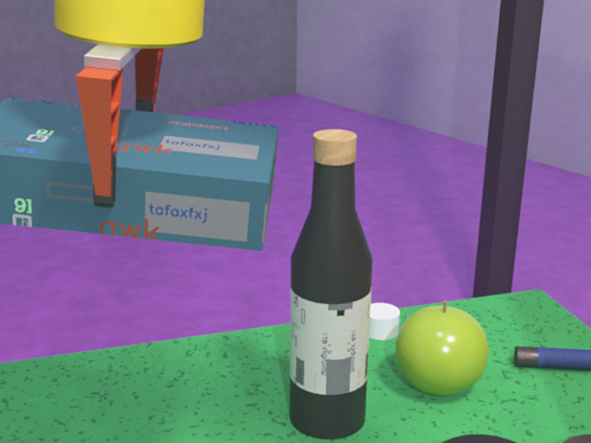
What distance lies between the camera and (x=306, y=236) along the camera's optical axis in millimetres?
619

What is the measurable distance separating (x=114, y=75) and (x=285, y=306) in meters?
2.25

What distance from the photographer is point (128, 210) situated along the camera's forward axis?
45.3 cm

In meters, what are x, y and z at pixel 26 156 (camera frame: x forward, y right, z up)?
(0.444, -0.137, 0.033)

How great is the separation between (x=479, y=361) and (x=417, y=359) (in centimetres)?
5.0

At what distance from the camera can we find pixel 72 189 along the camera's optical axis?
44.9 centimetres

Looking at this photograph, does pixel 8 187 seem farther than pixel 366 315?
No

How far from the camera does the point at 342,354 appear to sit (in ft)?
2.08

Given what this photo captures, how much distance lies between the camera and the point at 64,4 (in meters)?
0.43

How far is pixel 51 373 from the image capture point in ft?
2.45

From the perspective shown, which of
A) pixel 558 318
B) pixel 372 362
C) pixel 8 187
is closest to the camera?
pixel 8 187

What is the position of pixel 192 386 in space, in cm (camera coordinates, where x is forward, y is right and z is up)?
(72.9, -8.6, -13.8)

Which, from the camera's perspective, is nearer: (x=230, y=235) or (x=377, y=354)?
(x=230, y=235)

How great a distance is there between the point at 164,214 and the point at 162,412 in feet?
0.95

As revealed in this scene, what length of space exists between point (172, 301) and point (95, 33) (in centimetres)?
226.5

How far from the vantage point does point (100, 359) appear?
0.77 metres

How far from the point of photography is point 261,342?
79.9 cm
